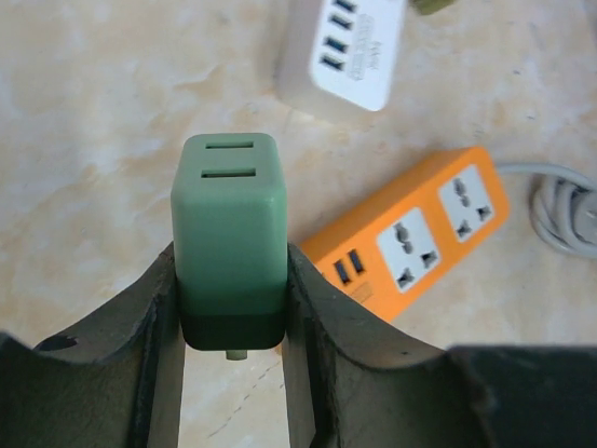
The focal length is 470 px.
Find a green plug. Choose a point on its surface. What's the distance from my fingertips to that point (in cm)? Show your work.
Where the fingertips would meet: at (234, 255), depth ≈ 14.9 cm
Green plug: at (229, 227), depth ≈ 10.1 cm
Forward = object depth - fingertip depth = 10.1 - 14.9 = -4.8 cm
Right of the fingertips ≈ -0.1 cm
Down from the fingertips ≈ -1.2 cm
Straight-line distance = sqrt(forward^2 + right^2 + down^2) = sqrt((-4.8)^2 + (-0.1)^2 + (-1.2)^2) = 4.9 cm
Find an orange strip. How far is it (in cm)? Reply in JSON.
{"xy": [416, 236], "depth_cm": 23.9}
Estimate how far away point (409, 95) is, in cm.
28.3
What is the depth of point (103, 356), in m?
0.063
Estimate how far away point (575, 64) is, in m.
0.358
